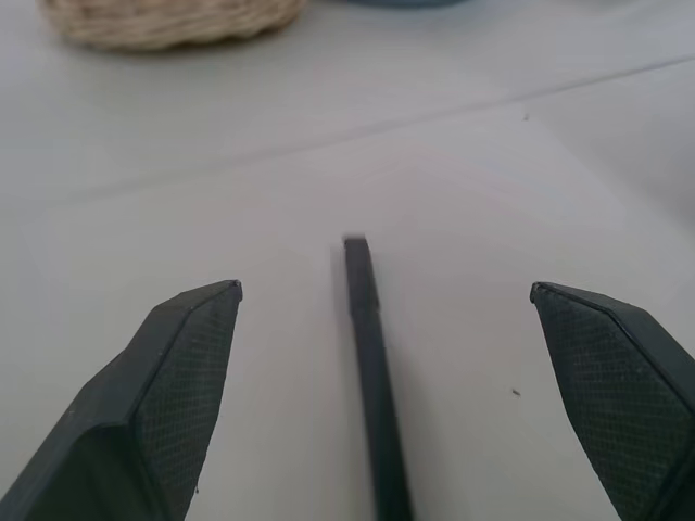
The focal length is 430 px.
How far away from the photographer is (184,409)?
69 mm

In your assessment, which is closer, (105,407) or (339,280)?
(105,407)

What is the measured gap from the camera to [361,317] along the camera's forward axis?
14.4 cm

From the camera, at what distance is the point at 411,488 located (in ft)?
0.357

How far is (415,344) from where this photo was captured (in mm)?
138

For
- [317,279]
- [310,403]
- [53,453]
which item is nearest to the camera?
[53,453]

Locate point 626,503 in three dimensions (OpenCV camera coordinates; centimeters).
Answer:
(4.5, 3.9, 6.9)

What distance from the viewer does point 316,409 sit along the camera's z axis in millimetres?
122

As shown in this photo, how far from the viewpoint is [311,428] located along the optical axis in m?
0.118

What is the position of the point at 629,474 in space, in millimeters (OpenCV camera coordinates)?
(45, 34, 68)

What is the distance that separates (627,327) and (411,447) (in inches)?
2.64

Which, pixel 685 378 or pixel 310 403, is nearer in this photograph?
pixel 685 378

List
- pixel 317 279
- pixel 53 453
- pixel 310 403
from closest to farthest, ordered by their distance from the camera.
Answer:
1. pixel 53 453
2. pixel 310 403
3. pixel 317 279

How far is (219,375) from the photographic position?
86 millimetres

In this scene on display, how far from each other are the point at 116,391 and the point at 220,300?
0.033m

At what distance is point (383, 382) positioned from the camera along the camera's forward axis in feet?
0.424

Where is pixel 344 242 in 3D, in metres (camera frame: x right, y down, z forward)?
(-0.001, -0.007, 0.167)

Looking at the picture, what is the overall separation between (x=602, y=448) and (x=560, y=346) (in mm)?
21

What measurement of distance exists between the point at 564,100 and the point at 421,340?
0.206 m

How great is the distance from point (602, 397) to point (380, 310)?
0.079 metres

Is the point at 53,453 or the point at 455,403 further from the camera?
the point at 455,403

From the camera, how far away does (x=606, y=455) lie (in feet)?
0.242
